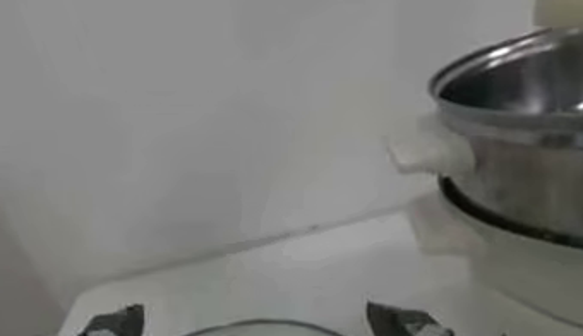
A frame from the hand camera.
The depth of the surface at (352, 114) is 72.4 centimetres.
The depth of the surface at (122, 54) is 67.7 centimetres.
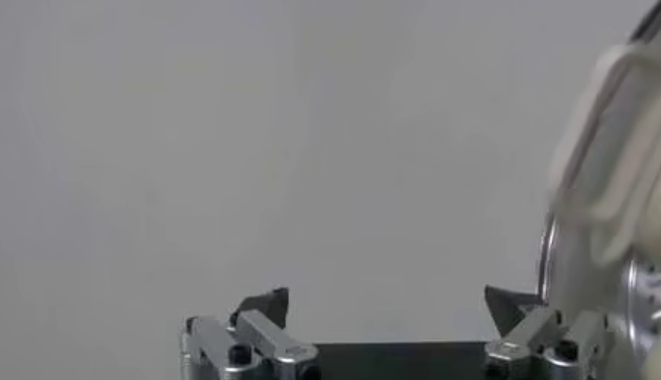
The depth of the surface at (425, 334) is 63.0 centimetres.
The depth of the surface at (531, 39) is 54.7 centimetres.
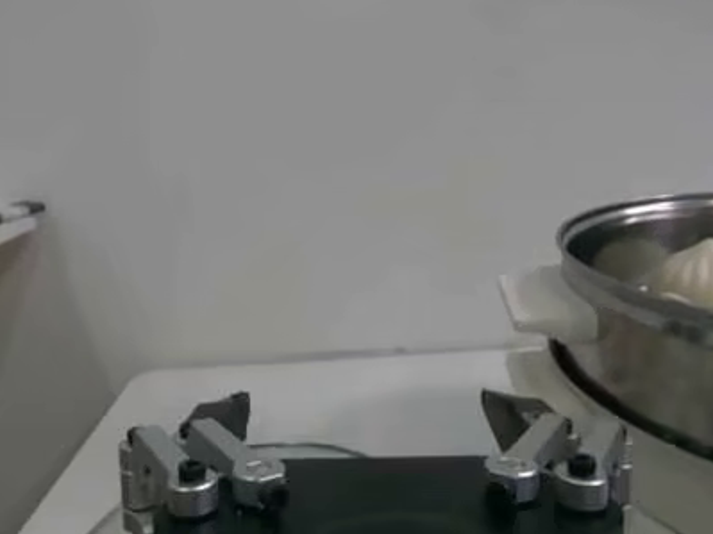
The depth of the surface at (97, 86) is 64.5 centimetres.
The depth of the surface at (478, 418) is 58.3 centimetres.
